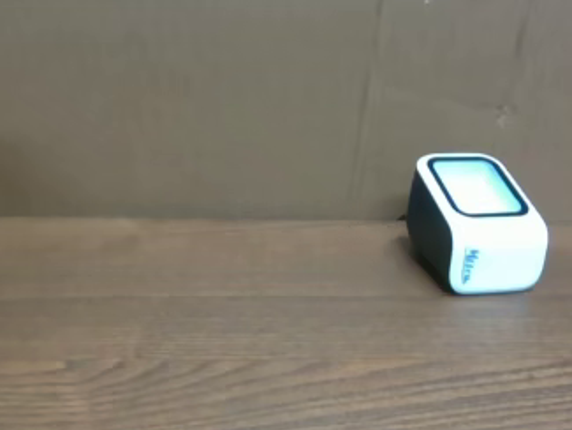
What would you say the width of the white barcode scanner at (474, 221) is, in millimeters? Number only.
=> 117
